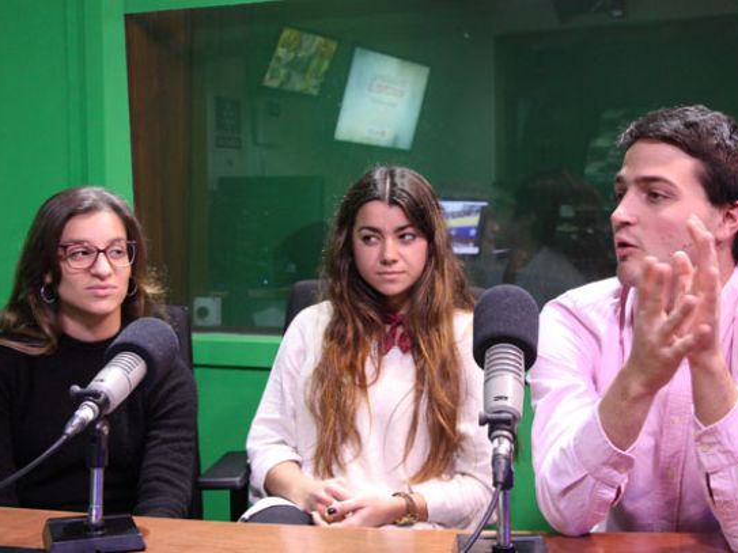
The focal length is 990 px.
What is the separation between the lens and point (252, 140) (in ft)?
11.3

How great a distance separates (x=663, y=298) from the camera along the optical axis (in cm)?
137

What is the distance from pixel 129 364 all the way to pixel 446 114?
199cm

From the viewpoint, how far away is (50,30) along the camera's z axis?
129 inches

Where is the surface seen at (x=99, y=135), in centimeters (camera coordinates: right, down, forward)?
(-88, -46, 323)

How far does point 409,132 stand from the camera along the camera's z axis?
10.8 feet

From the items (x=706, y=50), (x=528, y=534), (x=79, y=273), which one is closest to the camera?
(x=528, y=534)

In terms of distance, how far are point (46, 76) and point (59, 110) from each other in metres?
0.12

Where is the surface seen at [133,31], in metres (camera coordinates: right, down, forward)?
(-0.79, -0.83, 3.35)

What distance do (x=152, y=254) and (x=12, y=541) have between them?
1952 mm

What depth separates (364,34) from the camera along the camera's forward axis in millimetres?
3297

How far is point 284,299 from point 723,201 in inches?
75.6

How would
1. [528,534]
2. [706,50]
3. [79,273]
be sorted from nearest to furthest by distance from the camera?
[528,534], [79,273], [706,50]

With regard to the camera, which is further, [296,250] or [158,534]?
[296,250]

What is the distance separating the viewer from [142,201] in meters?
3.41

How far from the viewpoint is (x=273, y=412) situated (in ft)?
8.04

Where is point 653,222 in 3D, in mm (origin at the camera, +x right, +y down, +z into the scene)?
(492, -94, 1711)

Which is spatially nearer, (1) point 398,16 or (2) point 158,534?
(2) point 158,534

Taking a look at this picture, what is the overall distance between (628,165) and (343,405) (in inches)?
36.7

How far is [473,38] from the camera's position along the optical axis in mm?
3189

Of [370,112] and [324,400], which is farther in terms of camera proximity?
[370,112]

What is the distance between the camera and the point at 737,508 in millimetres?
1476

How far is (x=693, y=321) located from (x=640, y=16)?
6.12 feet
